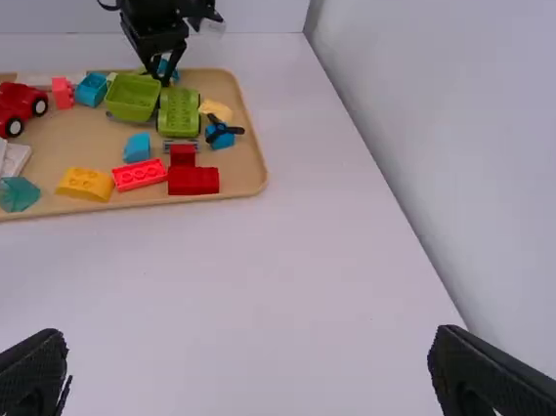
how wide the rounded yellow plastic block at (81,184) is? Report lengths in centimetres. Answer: 3.6 centimetres
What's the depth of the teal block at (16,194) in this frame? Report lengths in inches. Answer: 17.2 inches
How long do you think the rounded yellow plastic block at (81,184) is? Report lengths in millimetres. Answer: 59 millimetres
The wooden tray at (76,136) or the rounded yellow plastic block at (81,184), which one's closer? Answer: the rounded yellow plastic block
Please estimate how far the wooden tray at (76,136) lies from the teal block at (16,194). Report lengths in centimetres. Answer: 12.3 centimetres
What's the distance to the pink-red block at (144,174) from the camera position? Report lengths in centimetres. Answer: 48.2 centimetres
